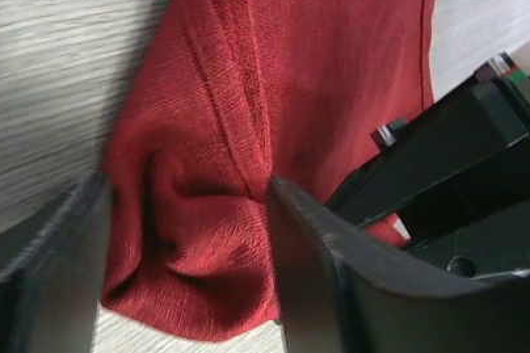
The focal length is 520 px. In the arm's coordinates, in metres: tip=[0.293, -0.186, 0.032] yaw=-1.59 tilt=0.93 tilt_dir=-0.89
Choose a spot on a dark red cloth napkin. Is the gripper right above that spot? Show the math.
Dark red cloth napkin: at (291, 45)
Spot straight below the gripper: (158, 174)
Error right in the picture ~ 0.076 m
Error up in the picture ~ 0.028 m
Picture right, in the arm's axes = (cos(yaw), sin(yaw)) = (cos(-1.59), sin(-1.59)) = (-0.019, -1.000)
Picture up, in the arm's axes = (-sin(yaw), cos(yaw)) = (1.000, -0.019)
Move = error right * picture right + error up * picture up = 0.076 * (-0.019, -1.000) + 0.028 * (1.000, -0.019) = (0.027, -0.077) m
Goal = tip + move = (0.293, -0.186) + (0.027, -0.077) = (0.320, -0.263) m
Distance to move = sqrt(0.027**2 + (-0.077)**2) = 0.082 m
Lined up (within 0.02 m)? 0.082 >= 0.02, so no
